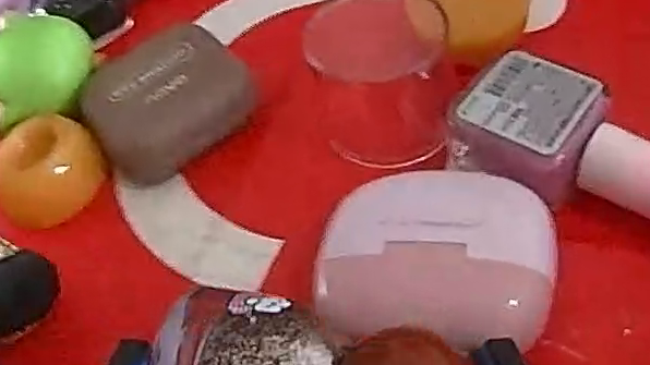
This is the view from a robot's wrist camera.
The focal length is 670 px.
Q1. Is the brown eyeshadow case seen at column 176, row 93 narrow enough to fit between the fingers when they open to 2 cm?
Options: Yes | No
A1. No

Q2. which way would the brown eyeshadow case seen at column 176, row 93 have to go, left or right, to be in the middle of the frame horizontally?
Options: left | right
A2. right

